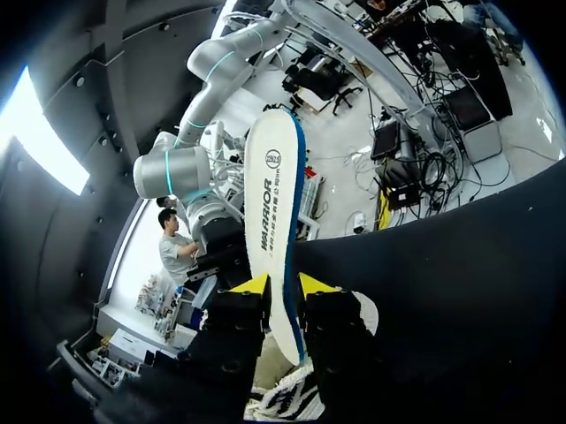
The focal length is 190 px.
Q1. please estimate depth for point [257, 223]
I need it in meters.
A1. about 0.126 m

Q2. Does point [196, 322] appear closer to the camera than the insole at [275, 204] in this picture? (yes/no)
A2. no

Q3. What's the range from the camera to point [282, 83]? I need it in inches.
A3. about 205.4 in

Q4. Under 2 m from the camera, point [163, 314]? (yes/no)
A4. no

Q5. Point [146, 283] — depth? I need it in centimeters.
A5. about 326.6 cm

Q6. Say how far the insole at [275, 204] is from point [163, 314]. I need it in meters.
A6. about 4.887 m

